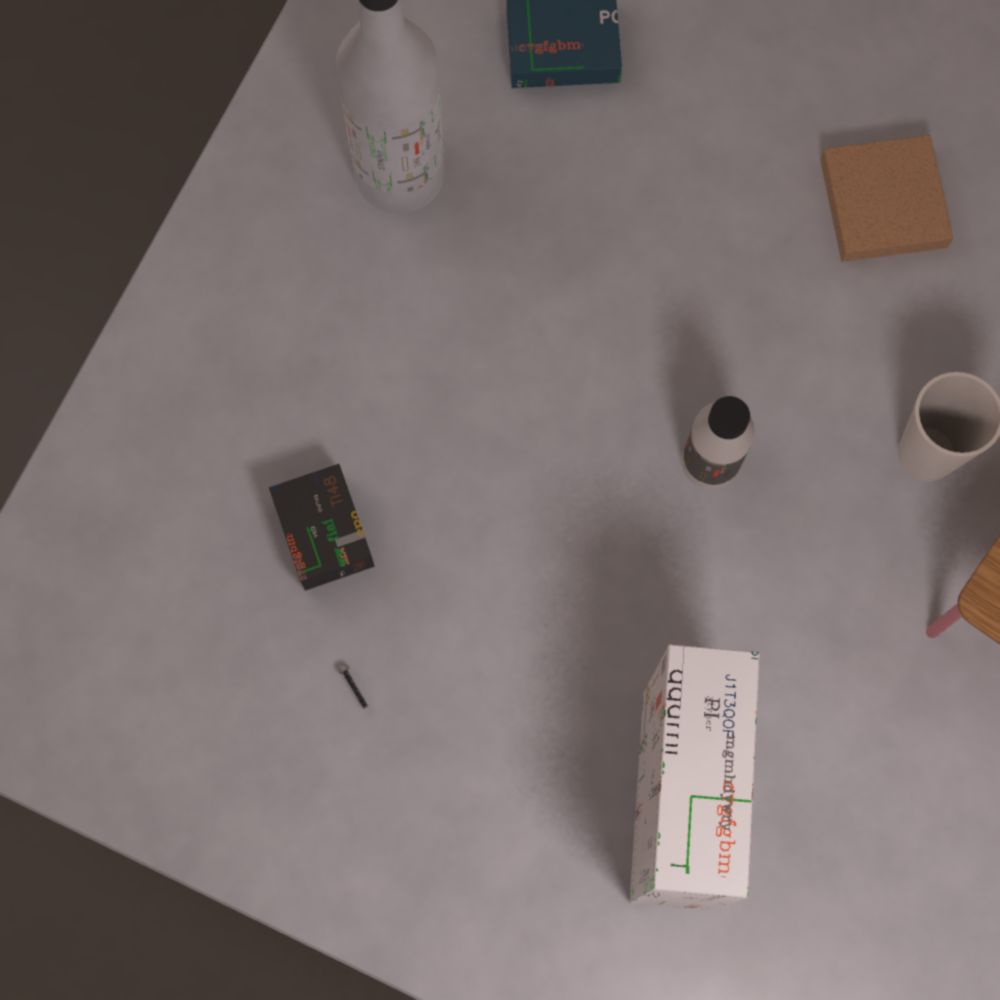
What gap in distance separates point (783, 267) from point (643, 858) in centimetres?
52.1

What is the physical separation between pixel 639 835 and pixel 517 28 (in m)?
0.683

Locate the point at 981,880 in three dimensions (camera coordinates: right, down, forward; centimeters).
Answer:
(36.6, 28.9, 135.5)

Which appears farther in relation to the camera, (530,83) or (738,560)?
(530,83)

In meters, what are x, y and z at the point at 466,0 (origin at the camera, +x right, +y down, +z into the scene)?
(-0.029, -0.434, 1.548)

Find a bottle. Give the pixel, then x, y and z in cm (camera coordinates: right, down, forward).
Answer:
(718, 443), at (16.4, -4.2, 133.9)

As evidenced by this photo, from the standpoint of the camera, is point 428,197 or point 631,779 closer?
point 631,779

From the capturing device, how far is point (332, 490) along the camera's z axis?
1.394m

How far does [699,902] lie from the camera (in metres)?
1.254

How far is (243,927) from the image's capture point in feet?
6.497

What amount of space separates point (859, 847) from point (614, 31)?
2.302 ft

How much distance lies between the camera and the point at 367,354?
4.801 ft

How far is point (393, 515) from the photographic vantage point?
1.428 meters

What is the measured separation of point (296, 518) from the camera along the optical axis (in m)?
1.388

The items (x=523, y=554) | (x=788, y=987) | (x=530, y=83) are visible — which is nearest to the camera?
(x=788, y=987)

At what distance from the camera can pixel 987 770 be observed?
1377 mm

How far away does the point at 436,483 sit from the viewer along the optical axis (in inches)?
56.50

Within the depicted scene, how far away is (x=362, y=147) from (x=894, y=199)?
1.454 feet
